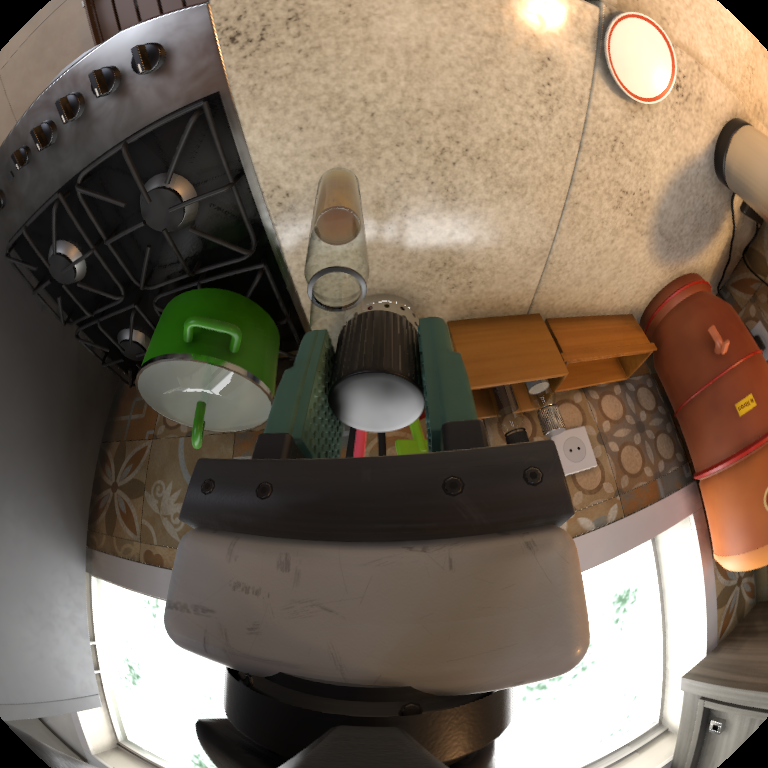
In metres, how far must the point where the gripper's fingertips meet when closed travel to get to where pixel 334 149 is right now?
0.24

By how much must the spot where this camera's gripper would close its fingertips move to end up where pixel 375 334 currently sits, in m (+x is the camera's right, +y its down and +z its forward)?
(-0.001, -0.007, -0.021)

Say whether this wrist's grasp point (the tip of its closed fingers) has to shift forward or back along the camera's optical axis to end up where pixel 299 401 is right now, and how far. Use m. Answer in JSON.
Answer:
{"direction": "back", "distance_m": 0.037}

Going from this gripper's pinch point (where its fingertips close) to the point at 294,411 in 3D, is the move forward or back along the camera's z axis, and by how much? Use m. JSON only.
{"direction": "back", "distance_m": 0.041}

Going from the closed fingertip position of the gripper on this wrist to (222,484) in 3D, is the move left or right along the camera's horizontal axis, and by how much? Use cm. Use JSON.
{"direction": "left", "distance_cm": 3.9}

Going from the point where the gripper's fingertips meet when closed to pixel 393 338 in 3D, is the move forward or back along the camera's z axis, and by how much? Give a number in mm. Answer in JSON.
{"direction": "back", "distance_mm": 20}

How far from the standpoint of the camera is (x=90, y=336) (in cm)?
43.4

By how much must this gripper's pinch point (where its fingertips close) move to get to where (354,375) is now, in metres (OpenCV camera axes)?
(-0.008, 0.008, -0.032)

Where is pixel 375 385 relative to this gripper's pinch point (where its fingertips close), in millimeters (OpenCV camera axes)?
(-1, 12, -28)

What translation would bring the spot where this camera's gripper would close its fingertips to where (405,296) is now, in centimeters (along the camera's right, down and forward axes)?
(3.2, -11.2, 28.8)

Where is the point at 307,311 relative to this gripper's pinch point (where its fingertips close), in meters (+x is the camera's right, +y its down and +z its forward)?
(-0.108, -0.093, 0.291)

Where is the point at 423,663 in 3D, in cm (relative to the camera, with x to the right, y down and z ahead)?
(0.7, 4.8, 3.6)

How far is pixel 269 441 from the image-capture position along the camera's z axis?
8.2 cm

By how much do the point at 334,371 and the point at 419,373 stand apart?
31mm

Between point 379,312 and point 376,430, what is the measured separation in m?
0.05

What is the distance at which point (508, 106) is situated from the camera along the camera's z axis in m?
0.19

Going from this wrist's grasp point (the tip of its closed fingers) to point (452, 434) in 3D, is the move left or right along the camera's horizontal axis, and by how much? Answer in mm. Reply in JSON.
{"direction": "right", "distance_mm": 19}

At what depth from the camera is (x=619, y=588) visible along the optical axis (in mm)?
1487

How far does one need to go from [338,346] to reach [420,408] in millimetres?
41

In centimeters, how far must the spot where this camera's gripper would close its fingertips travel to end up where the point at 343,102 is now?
25.2
